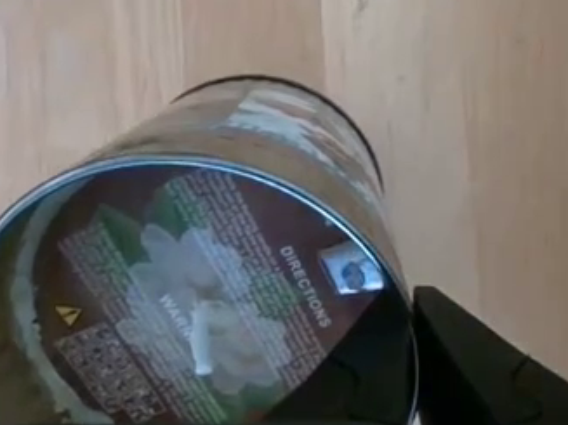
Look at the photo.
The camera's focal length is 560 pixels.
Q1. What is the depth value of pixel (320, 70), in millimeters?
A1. Maybe 185 mm.

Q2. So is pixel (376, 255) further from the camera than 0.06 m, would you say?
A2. Yes

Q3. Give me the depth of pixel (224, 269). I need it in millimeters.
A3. Estimated at 116 mm.

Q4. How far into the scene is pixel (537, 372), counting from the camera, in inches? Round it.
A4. I'd say 3 in.

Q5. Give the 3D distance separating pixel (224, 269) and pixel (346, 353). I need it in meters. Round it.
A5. Just about 0.05 m.

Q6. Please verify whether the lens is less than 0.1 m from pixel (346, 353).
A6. Yes

